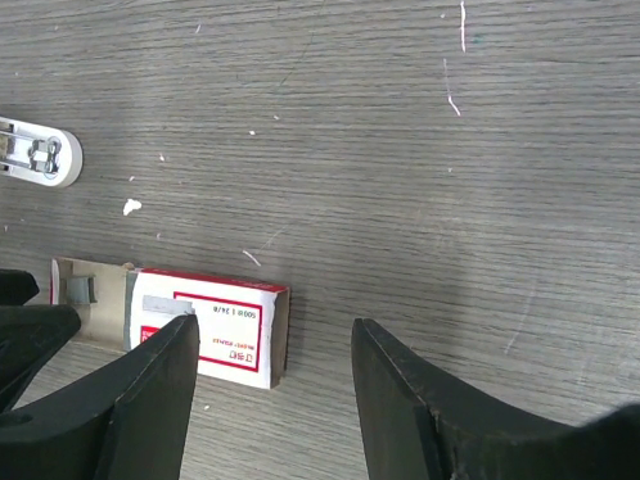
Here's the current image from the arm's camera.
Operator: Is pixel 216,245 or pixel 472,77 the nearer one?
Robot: pixel 472,77
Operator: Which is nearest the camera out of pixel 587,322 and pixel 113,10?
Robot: pixel 587,322
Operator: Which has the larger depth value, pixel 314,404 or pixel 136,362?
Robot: pixel 314,404
